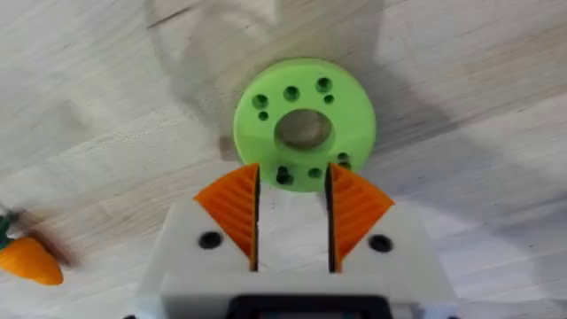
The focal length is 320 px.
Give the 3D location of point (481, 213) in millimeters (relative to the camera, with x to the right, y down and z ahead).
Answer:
(149, 45, 248)

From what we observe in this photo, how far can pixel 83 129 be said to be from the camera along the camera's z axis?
0.226 metres

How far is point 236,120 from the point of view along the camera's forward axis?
0.642 feet

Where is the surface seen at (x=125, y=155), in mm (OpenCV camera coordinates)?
(-118, 1, 235)

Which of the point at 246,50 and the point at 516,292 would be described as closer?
the point at 246,50

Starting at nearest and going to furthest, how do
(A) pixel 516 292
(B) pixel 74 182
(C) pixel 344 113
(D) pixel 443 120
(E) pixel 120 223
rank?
(C) pixel 344 113
(D) pixel 443 120
(B) pixel 74 182
(E) pixel 120 223
(A) pixel 516 292

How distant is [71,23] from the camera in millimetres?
190

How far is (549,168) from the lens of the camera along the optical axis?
0.226 metres

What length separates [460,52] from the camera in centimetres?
18.9

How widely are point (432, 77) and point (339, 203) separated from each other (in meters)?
0.107

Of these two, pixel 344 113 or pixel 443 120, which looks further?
pixel 443 120

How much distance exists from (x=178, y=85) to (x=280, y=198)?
110 millimetres

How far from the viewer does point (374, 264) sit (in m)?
0.111

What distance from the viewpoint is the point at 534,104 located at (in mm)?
203

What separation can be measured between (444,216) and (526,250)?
82mm

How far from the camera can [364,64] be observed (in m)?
0.195

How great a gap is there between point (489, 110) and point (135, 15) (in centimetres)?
22.3

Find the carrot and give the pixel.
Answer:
(28, 260)

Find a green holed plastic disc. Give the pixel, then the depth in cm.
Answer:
(304, 123), 21.6 cm
